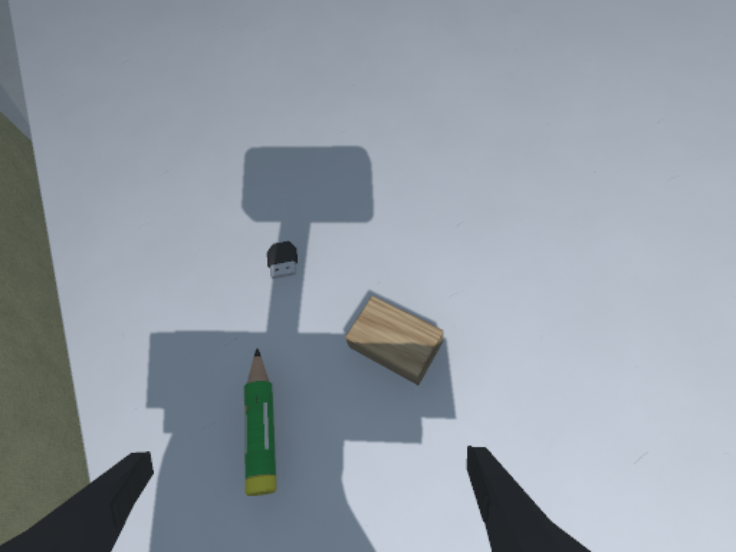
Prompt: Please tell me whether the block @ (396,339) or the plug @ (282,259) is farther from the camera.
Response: The plug is the more distant one.

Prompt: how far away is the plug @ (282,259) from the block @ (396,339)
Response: It's about 10.7 centimetres.

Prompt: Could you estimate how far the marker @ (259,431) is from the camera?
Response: It's roughly 26.5 centimetres from the lens.

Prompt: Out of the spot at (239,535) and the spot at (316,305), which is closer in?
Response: The spot at (239,535) is nearer.

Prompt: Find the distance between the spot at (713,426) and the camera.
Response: 25.1 centimetres, roughly.

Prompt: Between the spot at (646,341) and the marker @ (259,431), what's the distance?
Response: Roughly 23.3 centimetres.

